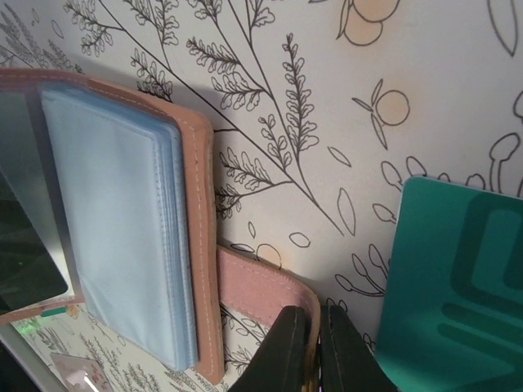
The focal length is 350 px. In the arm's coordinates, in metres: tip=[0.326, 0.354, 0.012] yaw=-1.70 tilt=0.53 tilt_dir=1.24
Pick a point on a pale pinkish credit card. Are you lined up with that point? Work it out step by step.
Pale pinkish credit card: at (78, 375)
Spot straight below the gripper: (317, 323)
Offset right in the picture: about -0.198 m
Offset up in the picture: about -0.128 m
Picture right, in the arm's axes = (cos(yaw), sin(yaw)) = (cos(-1.70), sin(-1.70)) = (-0.129, -0.992)
Picture up, in the arm's axes = (-sin(yaw), cos(yaw)) = (0.992, -0.129)
Move = offset right * picture right + offset up * picture up = -0.198 * (-0.129, -0.992) + (-0.128) * (0.992, -0.129) = (-0.101, 0.213) m
Goal = tip + move = (0.326, 0.354) + (-0.101, 0.213) = (0.225, 0.567) m
Distance to move = sqrt((-0.101)^2 + 0.213^2) = 0.236 m
Lined up (within 0.02 m)? 0.236 >= 0.02, so no
